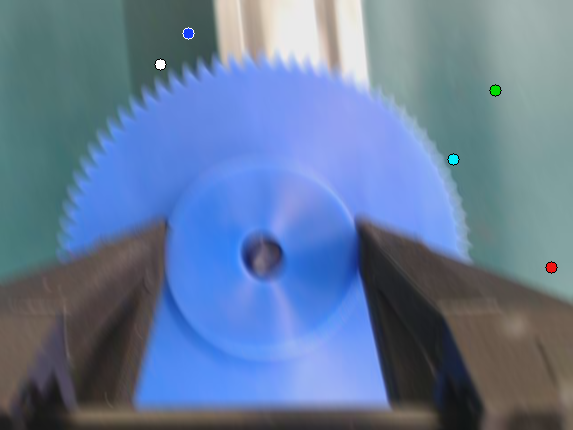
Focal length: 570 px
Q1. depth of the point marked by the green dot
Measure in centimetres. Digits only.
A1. 21

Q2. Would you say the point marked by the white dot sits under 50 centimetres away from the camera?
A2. yes

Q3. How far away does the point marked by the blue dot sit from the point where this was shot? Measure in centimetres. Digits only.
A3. 23

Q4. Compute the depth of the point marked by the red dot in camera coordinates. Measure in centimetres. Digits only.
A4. 21

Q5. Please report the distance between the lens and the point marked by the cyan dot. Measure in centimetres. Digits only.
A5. 22

